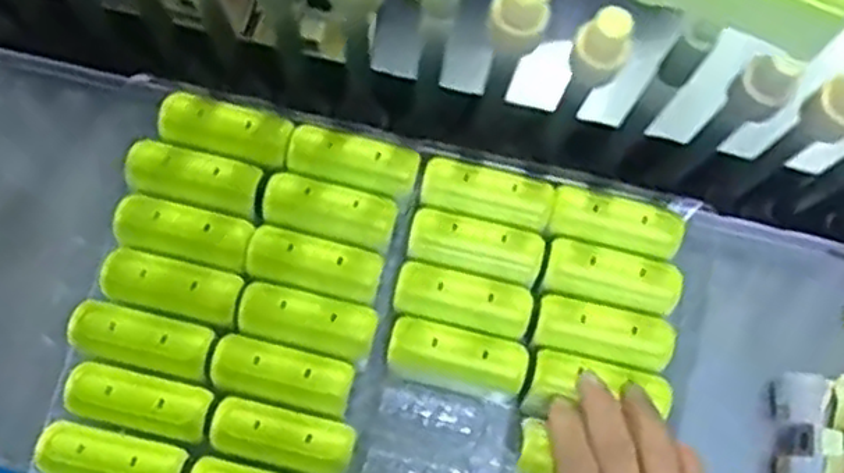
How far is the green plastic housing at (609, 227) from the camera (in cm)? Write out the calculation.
Endpoints: (553, 207), (683, 238)
Real span: about 7.7 cm
Span in pixels = sqrt((683 - 553)^2 + (238 - 207)^2) = 134 px
Focal length: about 880 px
Depth = focal length * real span / span in pixels = 880 * 7.7 / 134 = 50.6 cm
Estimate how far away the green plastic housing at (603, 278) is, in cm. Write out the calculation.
Endpoints: (547, 262), (682, 292)
Real span: about 7.8 cm
Span in pixels = sqrt((682 - 547)^2 + (292 - 262)^2) = 138 px
Depth = focal length * real span / span in pixels = 880 * 7.8 / 138 = 49.7 cm
